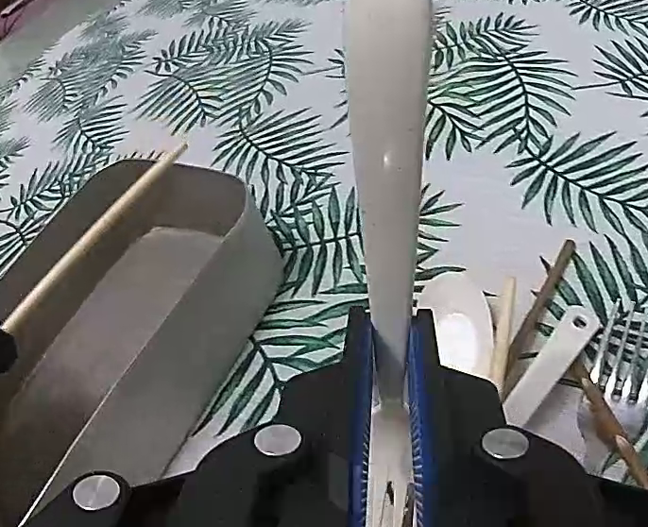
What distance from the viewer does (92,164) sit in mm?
446

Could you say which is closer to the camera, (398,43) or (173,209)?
(398,43)

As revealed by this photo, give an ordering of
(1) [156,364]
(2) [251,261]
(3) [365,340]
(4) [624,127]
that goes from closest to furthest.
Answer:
(3) [365,340]
(1) [156,364]
(2) [251,261]
(4) [624,127]

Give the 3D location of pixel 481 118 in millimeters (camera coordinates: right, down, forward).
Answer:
(98, -90, 347)

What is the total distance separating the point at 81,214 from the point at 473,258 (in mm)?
220

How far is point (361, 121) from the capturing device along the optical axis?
86mm

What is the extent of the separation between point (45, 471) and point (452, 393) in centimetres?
24.4

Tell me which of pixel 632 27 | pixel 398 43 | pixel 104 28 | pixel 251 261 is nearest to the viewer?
pixel 398 43

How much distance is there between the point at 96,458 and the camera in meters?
0.21

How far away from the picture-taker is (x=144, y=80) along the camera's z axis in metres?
0.53

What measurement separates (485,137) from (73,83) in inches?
18.63

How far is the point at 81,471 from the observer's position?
0.20 metres

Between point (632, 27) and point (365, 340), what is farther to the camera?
point (632, 27)

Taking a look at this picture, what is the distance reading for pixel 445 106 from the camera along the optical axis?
359mm

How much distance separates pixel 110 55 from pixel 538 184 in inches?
20.53

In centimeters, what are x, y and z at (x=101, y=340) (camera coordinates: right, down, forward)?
(-12.3, 4.5, 30.5)

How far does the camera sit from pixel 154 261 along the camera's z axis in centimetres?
33.7

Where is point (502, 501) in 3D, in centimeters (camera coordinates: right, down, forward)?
(2.4, 3.4, 7.4)

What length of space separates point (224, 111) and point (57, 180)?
0.15 meters

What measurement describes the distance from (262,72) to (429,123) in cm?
17.9

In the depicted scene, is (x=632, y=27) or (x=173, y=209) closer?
(x=173, y=209)

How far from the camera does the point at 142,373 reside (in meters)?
0.22

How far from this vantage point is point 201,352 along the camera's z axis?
0.826 ft
